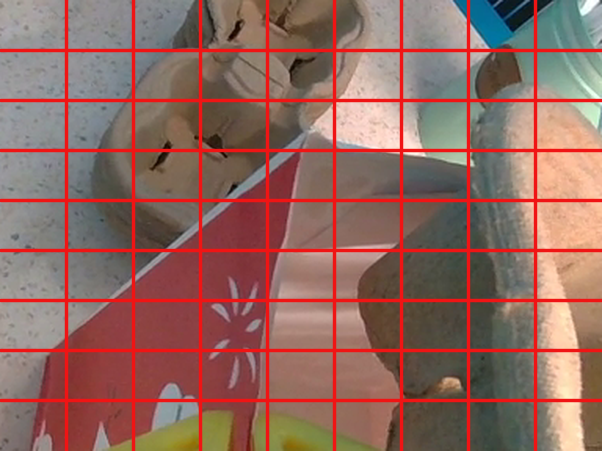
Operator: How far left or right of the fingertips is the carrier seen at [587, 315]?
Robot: Right 3.1 inches.
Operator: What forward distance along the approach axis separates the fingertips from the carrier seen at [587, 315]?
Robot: About 1.8 inches.
